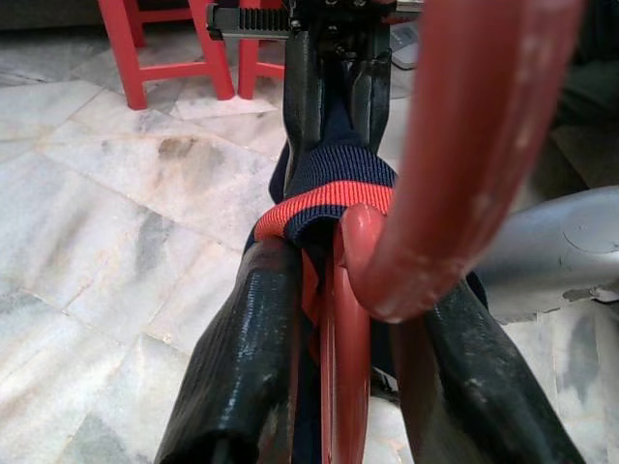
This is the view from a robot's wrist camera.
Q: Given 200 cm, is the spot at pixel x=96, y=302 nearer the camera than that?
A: yes
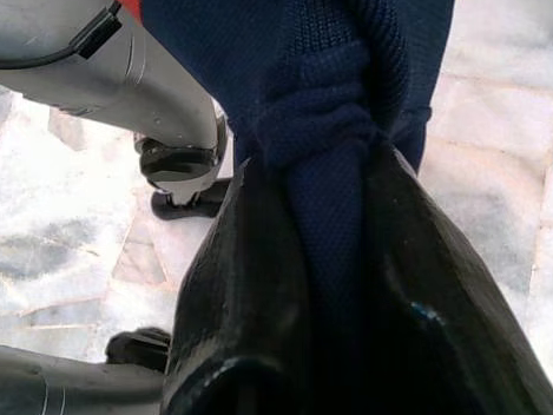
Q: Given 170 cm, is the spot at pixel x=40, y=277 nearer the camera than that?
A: yes
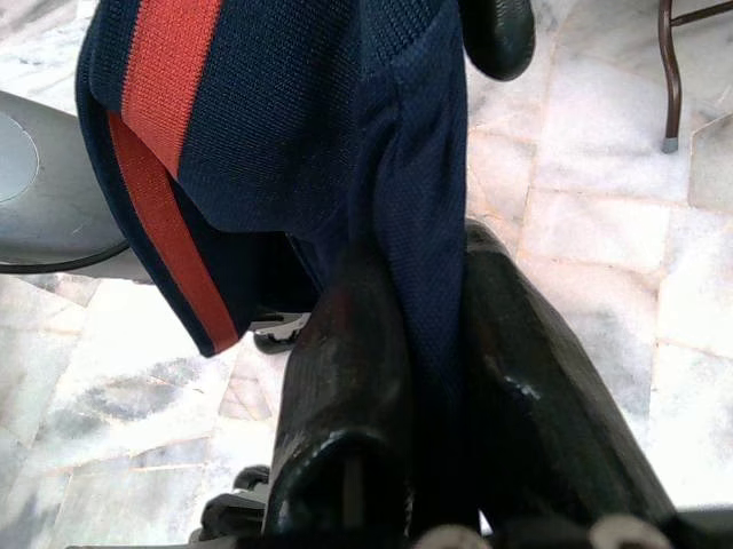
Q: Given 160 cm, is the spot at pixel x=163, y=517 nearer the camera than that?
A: yes
